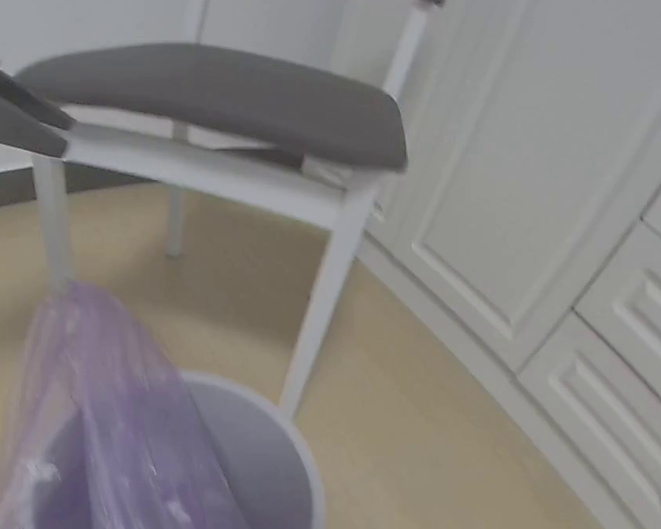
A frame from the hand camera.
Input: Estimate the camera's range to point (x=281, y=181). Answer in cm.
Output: It's about 38.4 centimeters away.
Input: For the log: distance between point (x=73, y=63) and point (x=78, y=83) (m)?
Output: It comes to 0.082 meters.
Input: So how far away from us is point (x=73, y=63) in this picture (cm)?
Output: Approximately 38.3 centimeters.
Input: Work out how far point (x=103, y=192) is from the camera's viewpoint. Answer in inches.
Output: I'd say 41.6 inches.
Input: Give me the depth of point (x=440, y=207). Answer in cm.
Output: Roughly 85.4 centimeters from the viewpoint.
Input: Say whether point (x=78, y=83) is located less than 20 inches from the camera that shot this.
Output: yep
